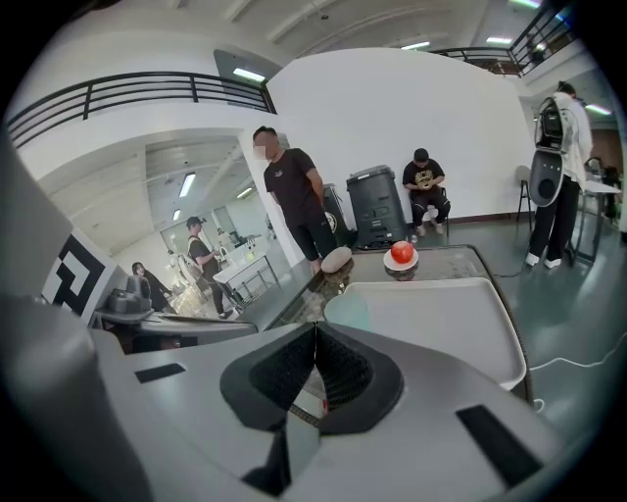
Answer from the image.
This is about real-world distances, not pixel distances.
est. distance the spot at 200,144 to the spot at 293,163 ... 2.2 m
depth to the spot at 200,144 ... 1.8 m
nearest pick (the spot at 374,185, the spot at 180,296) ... the spot at 374,185
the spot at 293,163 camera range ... 1.0 m
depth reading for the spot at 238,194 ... 4.5 m
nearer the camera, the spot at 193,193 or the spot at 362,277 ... the spot at 362,277
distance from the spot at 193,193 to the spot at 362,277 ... 5.1 m
